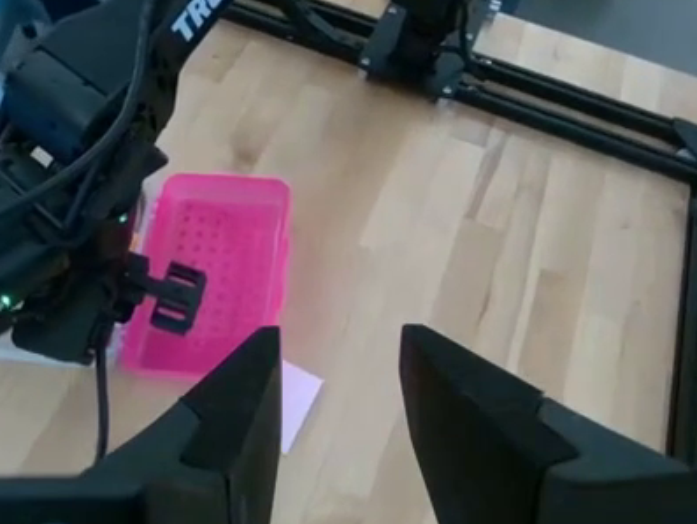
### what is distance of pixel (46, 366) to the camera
Looks like 496mm.

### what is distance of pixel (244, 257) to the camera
Looks like 576mm.

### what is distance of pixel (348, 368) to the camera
Looks like 541mm.

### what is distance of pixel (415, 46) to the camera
Looks like 686mm.

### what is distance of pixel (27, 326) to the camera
Looks like 357mm.

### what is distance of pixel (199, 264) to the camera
Looks like 565mm.

